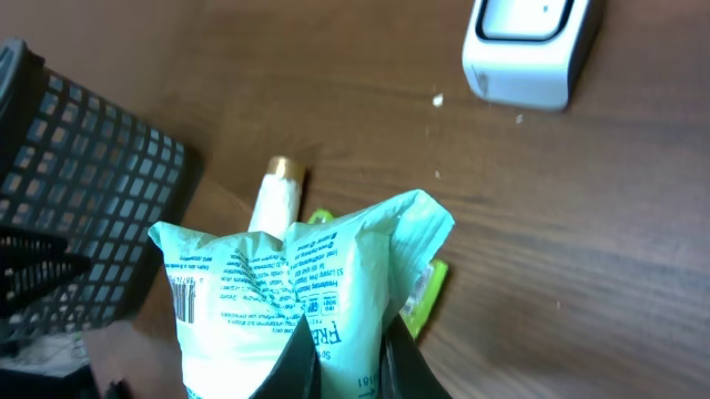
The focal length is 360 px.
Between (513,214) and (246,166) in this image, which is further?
(246,166)

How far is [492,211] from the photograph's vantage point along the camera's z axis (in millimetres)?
323

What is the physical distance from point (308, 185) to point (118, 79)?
2.251 feet

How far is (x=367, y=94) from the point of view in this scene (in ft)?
1.504

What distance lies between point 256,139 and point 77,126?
236 mm

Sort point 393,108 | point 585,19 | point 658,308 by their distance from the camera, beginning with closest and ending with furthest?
point 658,308 → point 585,19 → point 393,108

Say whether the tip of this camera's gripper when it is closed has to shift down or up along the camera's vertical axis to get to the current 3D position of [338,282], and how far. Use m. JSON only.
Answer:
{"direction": "up", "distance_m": 0.017}

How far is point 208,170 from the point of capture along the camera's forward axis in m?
0.635

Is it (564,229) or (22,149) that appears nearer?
(564,229)

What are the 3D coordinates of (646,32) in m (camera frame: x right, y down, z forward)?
(0.241, -0.136, 0.292)

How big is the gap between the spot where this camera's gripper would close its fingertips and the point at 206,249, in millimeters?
45

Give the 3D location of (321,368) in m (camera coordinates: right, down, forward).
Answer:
(-0.005, 0.031, 0.065)

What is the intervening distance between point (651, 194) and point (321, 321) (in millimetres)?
292

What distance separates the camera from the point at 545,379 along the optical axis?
0.264m

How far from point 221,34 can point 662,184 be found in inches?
31.43

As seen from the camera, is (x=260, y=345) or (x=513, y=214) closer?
(x=260, y=345)

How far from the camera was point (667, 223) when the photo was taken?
0.817 ft

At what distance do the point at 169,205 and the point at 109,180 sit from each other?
0.350 ft

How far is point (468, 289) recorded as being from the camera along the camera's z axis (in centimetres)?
31.5

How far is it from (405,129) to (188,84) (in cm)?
60.1

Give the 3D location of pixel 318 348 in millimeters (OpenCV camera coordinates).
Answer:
(-6, 30, 71)

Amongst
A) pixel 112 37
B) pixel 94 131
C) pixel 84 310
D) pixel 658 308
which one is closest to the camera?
pixel 658 308

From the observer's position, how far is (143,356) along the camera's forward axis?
1.926ft

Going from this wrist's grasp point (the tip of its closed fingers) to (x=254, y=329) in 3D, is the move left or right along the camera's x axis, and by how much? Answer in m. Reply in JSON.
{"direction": "left", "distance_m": 0.026}

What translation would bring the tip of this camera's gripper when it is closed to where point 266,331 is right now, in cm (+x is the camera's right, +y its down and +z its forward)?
(-2.3, 0.2, 0.3)

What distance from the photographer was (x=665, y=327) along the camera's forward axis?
0.235 m

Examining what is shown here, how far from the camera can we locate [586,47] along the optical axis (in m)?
0.295
